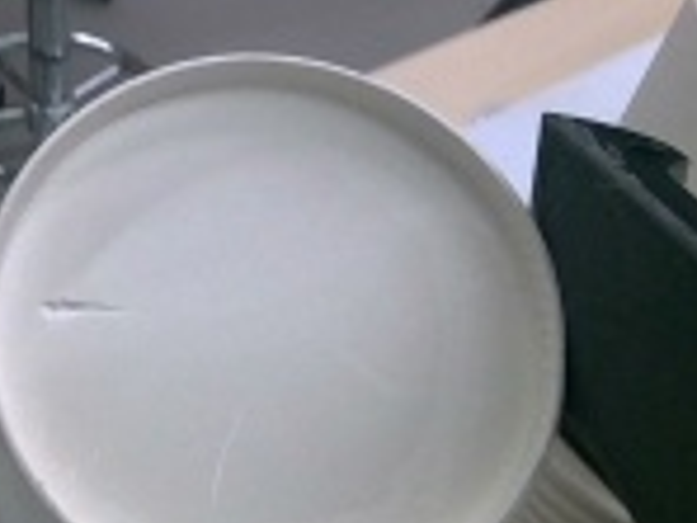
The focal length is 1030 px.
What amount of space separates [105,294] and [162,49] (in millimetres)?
1614

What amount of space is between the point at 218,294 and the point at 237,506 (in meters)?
0.019

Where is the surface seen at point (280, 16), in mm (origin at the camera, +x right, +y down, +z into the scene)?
(-122, -428, 1767)

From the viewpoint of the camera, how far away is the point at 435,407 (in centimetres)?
9.5

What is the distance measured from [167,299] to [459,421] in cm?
2.8

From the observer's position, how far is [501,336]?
3.88 inches

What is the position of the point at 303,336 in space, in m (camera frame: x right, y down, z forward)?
(-0.004, 0.007, 0.095)

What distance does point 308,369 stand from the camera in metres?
0.094

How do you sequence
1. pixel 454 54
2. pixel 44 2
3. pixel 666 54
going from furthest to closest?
1. pixel 44 2
2. pixel 454 54
3. pixel 666 54

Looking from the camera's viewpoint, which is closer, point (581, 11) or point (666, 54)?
point (666, 54)

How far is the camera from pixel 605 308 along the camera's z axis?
9.8 centimetres

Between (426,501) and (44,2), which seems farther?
(44,2)

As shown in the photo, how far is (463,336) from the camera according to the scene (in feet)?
0.321

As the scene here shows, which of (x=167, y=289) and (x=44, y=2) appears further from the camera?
(x=44, y=2)

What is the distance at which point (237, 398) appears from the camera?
0.299ft

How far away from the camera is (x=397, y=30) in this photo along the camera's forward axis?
5.862 ft

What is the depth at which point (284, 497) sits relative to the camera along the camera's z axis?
0.088 metres

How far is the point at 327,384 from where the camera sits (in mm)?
93

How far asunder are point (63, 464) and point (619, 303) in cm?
5.0

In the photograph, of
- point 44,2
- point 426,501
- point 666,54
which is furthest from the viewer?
point 44,2

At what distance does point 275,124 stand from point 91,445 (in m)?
0.038

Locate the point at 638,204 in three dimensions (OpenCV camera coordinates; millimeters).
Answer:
(24, -5, 93)
